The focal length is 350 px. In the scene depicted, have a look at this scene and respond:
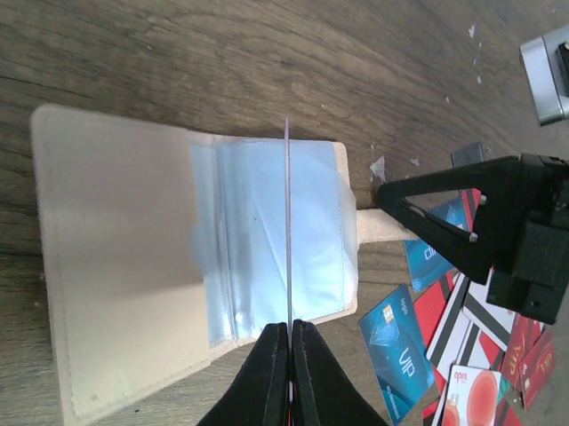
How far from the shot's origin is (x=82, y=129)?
5.46 inches

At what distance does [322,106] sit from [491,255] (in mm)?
126

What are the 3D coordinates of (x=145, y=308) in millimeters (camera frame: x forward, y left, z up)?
(150, 62, -40)

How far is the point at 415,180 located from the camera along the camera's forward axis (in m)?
0.21

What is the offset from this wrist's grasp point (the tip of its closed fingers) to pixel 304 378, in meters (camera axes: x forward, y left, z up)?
(-0.030, -0.002, 0.004)

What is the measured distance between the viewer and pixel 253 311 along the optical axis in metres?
0.17

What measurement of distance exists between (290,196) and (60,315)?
0.369ft

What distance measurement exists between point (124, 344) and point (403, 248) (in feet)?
0.61

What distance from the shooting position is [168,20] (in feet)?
0.53

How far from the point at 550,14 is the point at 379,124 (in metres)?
0.38

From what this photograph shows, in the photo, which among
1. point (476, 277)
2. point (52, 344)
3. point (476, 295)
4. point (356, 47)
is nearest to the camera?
point (52, 344)

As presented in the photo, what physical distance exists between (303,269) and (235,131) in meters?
0.08

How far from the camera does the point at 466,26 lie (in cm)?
31.6

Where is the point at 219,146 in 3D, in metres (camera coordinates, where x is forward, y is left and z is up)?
(0.172, 0.034, 0.034)

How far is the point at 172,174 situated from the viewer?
159mm

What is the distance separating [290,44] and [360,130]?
70mm

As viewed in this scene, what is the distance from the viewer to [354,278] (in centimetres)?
20.5

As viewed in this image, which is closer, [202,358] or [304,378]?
[304,378]

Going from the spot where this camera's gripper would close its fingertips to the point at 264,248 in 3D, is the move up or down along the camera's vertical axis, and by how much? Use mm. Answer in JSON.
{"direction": "up", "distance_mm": 19}

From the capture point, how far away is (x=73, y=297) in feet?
0.44

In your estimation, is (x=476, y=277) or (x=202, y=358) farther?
(x=476, y=277)

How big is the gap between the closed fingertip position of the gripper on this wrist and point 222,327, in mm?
83

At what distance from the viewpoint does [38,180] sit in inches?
5.11

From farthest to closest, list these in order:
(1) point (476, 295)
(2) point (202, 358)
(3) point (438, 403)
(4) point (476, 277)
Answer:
(1) point (476, 295) > (3) point (438, 403) > (4) point (476, 277) > (2) point (202, 358)

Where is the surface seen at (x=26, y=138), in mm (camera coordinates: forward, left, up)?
(128, 98, 29)

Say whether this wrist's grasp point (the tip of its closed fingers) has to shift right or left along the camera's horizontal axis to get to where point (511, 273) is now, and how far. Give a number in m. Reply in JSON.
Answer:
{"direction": "right", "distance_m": 0.102}

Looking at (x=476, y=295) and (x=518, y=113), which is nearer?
(x=476, y=295)
